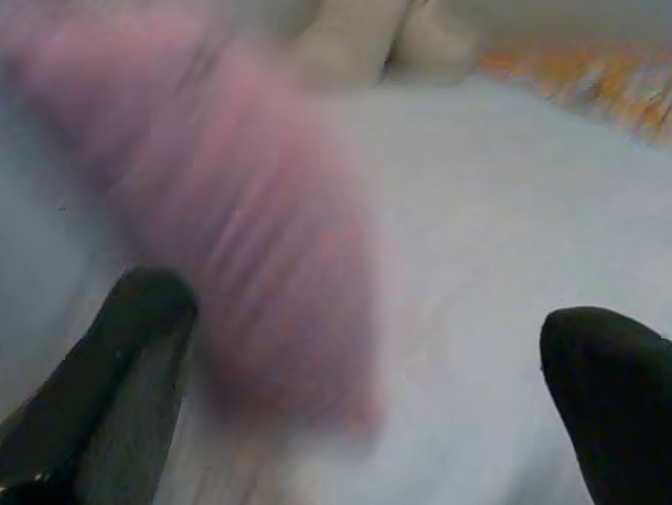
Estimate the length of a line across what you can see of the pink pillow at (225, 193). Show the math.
Physical size ≈ 26.0 cm
Endpoints: (111, 13), (373, 425)
Size in the image = √((373 − 111)² + (425 − 13)²) = 488 px
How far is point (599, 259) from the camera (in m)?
0.57
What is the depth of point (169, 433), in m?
0.09
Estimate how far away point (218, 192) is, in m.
0.24
